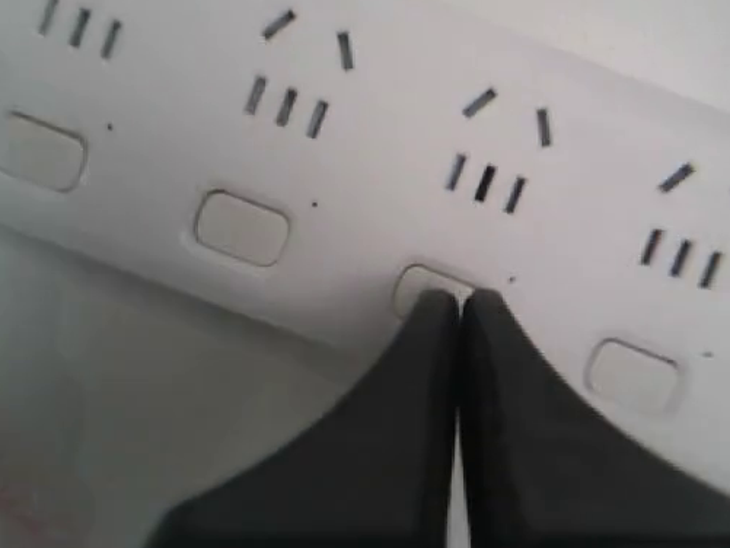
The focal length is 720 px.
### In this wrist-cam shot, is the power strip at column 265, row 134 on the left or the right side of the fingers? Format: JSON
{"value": "left"}

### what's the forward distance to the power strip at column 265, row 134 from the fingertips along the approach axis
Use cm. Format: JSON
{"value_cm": 3.3}

